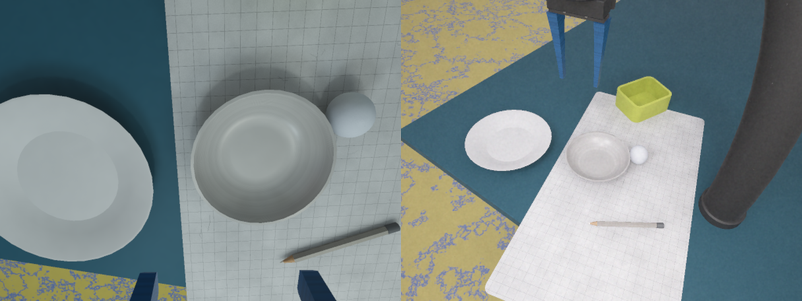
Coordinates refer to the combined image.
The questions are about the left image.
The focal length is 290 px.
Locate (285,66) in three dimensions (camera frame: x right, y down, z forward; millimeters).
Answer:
(81, -81, 276)

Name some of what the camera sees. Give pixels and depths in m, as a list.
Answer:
- bowl (263, 157): 0.305 m
- pencil (343, 243): 0.340 m
- ball (351, 114): 0.253 m
- plate (66, 179): 0.310 m

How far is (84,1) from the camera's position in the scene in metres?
0.255

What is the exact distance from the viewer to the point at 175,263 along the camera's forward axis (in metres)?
0.358

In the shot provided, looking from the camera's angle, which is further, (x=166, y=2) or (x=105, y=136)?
(x=105, y=136)

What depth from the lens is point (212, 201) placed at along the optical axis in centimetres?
29.6

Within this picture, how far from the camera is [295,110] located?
0.275 metres

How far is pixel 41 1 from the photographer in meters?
0.254

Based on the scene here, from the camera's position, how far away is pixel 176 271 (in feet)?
1.188

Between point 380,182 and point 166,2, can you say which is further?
point 380,182

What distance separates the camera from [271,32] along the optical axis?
0.266m

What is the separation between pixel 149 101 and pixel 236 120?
0.087m

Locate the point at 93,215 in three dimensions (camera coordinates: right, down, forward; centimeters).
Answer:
(-12.2, 7.4, 32.7)

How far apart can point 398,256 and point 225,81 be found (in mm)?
312

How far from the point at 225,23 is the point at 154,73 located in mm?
81

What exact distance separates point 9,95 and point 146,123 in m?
0.134

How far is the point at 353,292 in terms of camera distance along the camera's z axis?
0.379 m

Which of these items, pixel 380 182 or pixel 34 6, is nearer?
pixel 34 6
